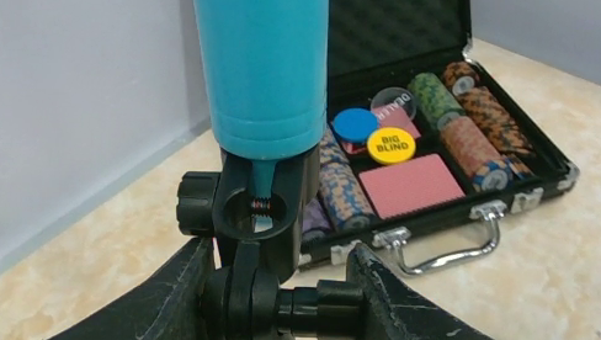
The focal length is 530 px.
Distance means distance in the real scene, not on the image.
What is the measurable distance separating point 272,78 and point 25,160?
1.606 feet

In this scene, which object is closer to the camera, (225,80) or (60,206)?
(225,80)

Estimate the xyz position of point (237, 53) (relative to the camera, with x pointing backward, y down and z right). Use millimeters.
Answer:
(-122, -26, -15)

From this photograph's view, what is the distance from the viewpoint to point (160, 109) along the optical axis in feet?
2.082

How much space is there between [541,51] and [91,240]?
0.622 meters

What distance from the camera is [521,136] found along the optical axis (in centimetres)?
55.4

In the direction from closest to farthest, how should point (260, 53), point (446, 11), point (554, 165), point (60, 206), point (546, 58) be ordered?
point (260, 53) < point (554, 165) < point (60, 206) < point (446, 11) < point (546, 58)

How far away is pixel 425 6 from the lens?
2.080 feet

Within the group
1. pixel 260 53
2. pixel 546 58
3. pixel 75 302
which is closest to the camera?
pixel 260 53

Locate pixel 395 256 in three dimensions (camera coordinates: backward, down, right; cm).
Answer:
(-48.1, 7.8, 8.5)

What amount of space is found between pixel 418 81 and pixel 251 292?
53.8 cm

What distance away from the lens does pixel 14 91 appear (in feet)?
1.606

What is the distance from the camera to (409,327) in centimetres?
8.6

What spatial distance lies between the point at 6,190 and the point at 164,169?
0.166 m

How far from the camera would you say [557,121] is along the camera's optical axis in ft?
2.034

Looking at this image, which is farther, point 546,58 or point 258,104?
point 546,58

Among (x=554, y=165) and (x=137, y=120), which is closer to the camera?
(x=554, y=165)

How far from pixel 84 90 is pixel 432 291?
15.73 inches

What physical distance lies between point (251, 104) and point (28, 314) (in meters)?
0.462

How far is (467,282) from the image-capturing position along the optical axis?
19.07 inches

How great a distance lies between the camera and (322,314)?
11.5 centimetres

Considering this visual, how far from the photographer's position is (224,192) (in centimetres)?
13.3

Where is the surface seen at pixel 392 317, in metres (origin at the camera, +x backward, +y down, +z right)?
(-0.092, 0.025, 0.016)
